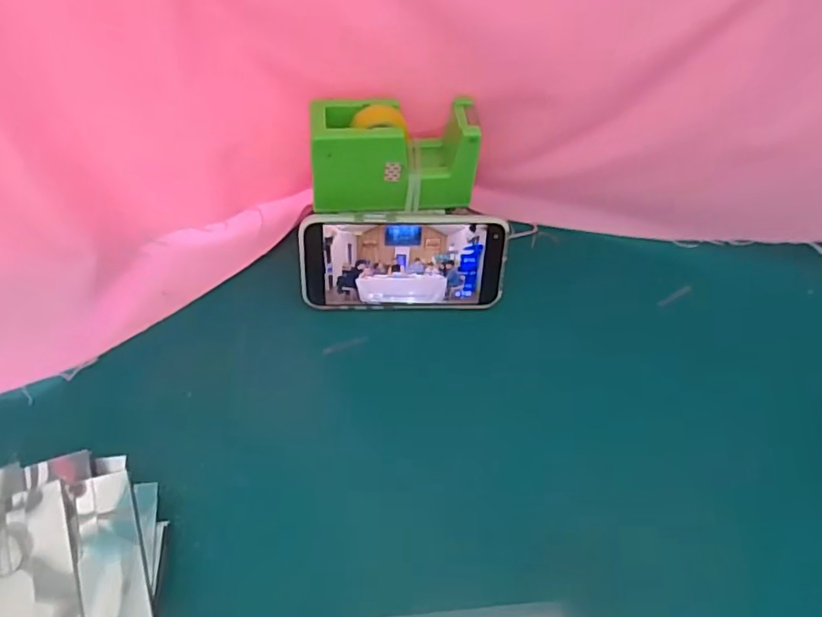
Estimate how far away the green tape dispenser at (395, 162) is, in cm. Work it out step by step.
Edges: (310, 156), (479, 153)
Actual span parallel to the image plane ~ 13.2 cm
Span in the image = sqrt((479 - 310)**2 + (156 - 153)**2) = 169 px
Focal length ~ 600 px
Distance from the camera = focal length * actual span / span in the image = 600 * 13.2 / 169 = 46.9 cm
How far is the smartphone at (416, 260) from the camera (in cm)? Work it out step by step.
Edges: (299, 260), (506, 260)
Actual span parallel to the image plane ~ 16.4 cm
Span in the image = 506 - 299 = 207 px
Distance from the camera = focal length * actual span / span in the image = 600 * 16.4 / 207 = 47.5 cm
